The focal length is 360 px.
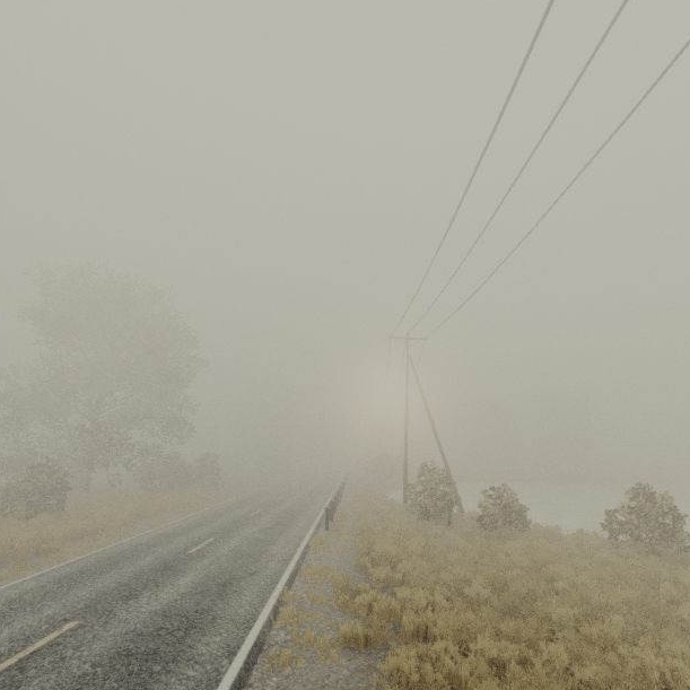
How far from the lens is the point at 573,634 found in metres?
6.93

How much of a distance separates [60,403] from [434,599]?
3045 centimetres

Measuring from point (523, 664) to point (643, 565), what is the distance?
8223mm

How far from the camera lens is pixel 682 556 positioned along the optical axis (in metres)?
11.5

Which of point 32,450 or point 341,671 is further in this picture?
point 32,450

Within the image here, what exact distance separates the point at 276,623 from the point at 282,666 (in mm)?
1423

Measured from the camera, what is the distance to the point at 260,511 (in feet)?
68.9

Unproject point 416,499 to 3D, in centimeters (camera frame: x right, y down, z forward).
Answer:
(430, 937, 2159)

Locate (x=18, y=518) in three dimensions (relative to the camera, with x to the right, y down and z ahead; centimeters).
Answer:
(-1675, 899, 1872)

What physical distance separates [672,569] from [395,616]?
989 cm

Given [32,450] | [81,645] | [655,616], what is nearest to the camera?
[81,645]

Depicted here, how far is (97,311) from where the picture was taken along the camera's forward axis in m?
30.2

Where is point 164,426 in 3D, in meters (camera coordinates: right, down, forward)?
(-14.99, 6.85, 30.20)

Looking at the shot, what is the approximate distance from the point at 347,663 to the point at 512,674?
9.24 ft

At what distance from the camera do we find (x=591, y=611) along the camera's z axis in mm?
7822

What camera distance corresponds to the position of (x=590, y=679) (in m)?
5.81

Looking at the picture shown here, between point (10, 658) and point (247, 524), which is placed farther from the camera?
point (247, 524)

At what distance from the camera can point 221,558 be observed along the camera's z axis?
1171 centimetres

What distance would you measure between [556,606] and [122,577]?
1105 centimetres

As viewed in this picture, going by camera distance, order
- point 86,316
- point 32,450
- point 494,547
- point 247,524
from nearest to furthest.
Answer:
point 494,547 < point 247,524 < point 32,450 < point 86,316

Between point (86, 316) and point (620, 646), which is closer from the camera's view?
point (620, 646)
